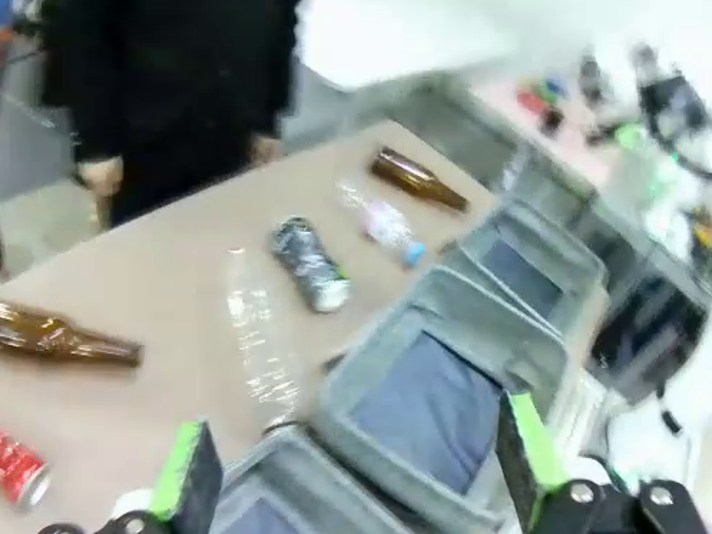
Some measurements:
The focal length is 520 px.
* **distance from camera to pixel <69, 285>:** 53.0cm.
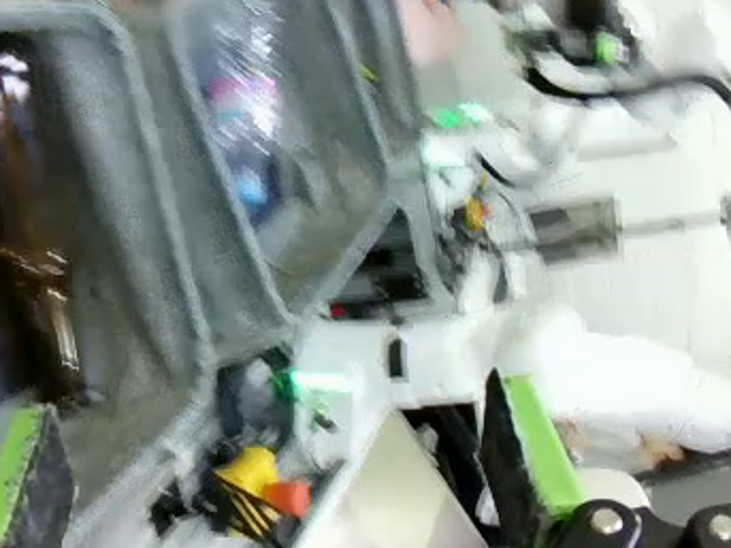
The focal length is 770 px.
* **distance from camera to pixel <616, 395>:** 91.7cm.
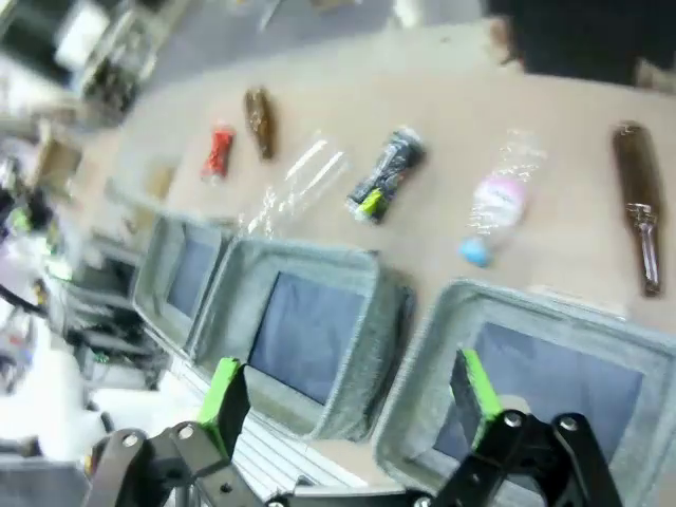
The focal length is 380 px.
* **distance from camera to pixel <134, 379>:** 206.3cm.
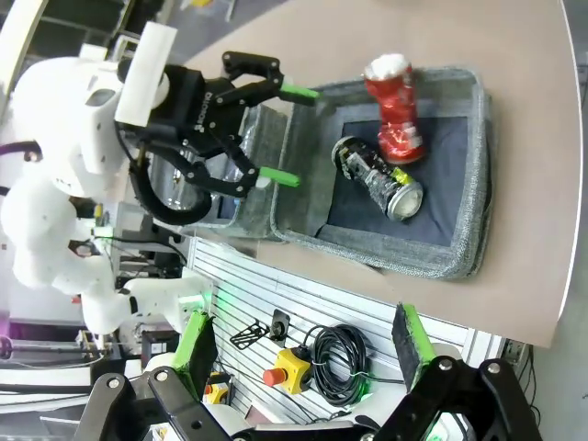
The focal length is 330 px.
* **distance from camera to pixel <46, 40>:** 354.8cm.
